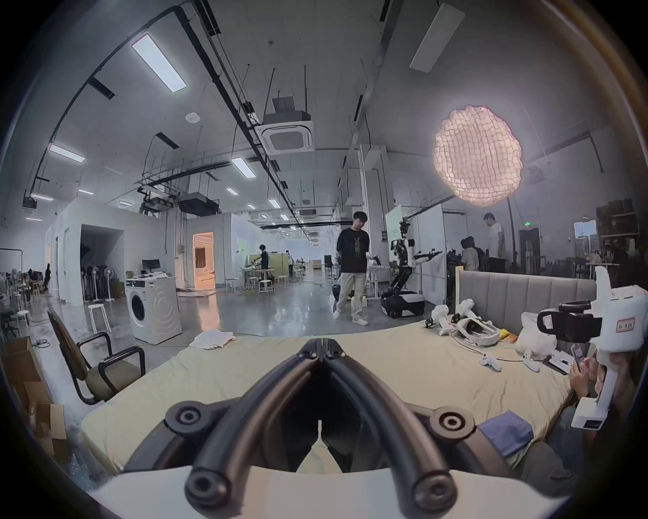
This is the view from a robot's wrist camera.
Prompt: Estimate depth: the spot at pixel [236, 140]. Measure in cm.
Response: 501.9 cm

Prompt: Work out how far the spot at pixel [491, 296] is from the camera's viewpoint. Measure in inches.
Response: 36.2 in

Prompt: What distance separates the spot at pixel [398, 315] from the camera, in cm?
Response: 276.6 cm

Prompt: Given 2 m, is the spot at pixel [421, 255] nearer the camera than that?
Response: no

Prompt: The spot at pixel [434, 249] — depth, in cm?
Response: 285.0 cm

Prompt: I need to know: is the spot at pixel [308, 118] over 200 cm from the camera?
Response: yes

